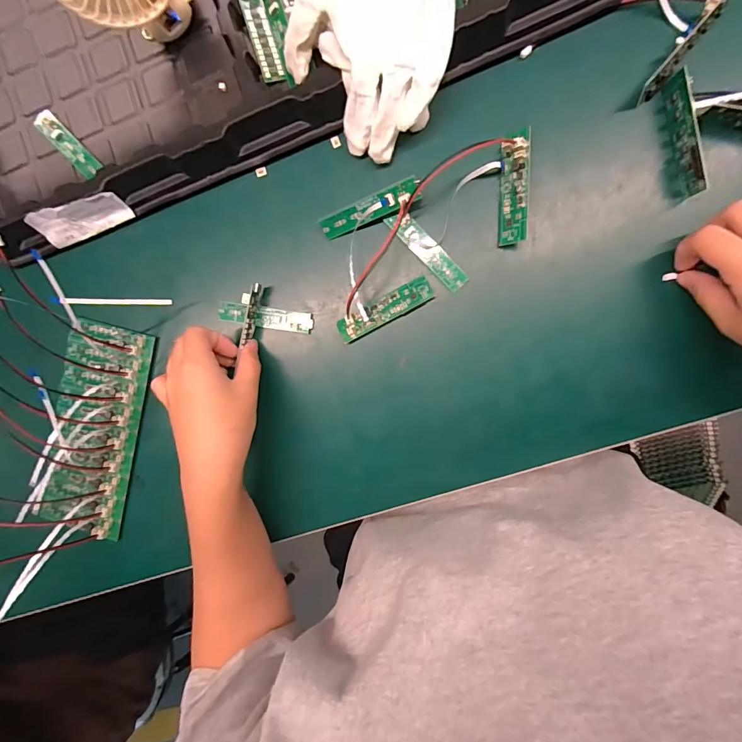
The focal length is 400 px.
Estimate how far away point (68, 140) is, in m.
0.339
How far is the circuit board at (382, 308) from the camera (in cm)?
32.4
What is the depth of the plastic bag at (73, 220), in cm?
33.9
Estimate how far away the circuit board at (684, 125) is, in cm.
28.1
